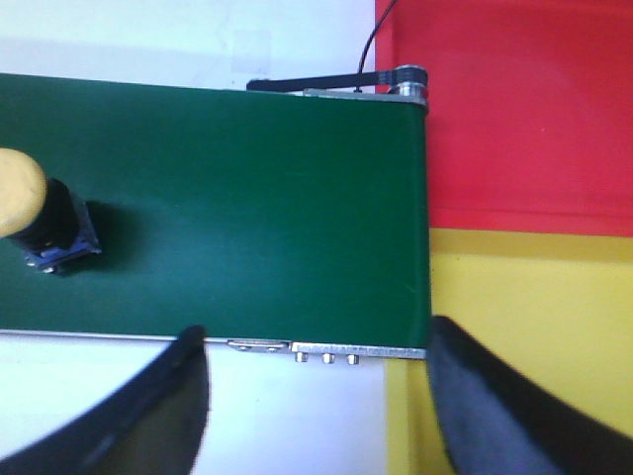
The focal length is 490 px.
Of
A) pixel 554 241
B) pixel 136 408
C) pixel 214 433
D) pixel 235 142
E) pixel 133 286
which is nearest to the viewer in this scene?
pixel 136 408

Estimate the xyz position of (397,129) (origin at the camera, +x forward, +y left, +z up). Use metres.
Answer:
(0.297, -0.051, 0.059)

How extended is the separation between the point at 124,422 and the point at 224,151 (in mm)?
225

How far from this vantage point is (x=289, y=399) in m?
0.315

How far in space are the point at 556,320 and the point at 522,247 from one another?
5.4 centimetres

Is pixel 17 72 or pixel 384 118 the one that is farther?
pixel 17 72

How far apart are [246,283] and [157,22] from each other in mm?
243

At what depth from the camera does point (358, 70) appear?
0.373 m

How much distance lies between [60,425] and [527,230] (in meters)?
0.321

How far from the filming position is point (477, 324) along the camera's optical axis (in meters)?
0.334

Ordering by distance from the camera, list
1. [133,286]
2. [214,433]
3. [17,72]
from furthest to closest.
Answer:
1. [17,72]
2. [214,433]
3. [133,286]

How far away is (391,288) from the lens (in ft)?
0.886

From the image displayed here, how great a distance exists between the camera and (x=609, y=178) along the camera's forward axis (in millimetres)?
371

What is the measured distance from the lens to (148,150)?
282 millimetres

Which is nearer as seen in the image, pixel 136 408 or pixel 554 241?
pixel 136 408

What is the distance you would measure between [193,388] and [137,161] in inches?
8.22

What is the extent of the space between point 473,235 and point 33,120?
279mm

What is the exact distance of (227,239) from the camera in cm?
27.2

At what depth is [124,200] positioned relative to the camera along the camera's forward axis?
27.3cm

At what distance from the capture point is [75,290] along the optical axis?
25.8 centimetres

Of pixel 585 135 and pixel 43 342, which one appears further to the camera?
pixel 585 135

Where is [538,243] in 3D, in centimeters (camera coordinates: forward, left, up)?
(33.3, -15.3, -1.2)

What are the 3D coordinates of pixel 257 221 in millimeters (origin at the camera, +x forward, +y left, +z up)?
(276, 32, 3)
